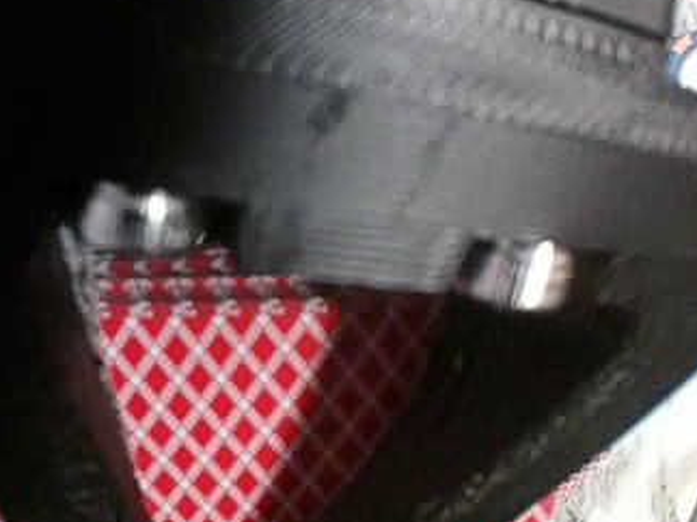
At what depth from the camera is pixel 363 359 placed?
66mm

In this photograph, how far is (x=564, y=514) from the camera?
27.5 cm

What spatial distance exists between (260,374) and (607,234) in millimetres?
34

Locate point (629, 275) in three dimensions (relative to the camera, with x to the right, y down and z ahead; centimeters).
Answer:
(1.8, 0.1, 4.5)

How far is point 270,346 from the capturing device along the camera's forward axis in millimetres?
64

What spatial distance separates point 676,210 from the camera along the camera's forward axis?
42mm

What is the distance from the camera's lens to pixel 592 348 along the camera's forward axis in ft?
0.166

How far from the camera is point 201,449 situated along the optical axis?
0.212ft

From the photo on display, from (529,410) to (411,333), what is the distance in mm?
16

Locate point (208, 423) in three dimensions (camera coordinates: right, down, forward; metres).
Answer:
(-0.012, 0.015, 0.064)

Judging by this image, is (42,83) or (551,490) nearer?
(42,83)

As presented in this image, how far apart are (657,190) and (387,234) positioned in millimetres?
16

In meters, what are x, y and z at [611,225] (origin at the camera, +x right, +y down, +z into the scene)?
(0.016, -0.002, 0.042)

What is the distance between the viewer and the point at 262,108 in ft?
0.114

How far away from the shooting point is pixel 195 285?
65 mm

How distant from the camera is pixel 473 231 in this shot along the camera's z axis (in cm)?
4.3

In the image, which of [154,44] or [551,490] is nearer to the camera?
[154,44]

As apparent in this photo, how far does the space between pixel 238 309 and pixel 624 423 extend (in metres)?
0.033

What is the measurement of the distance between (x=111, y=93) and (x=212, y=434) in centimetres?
4.0
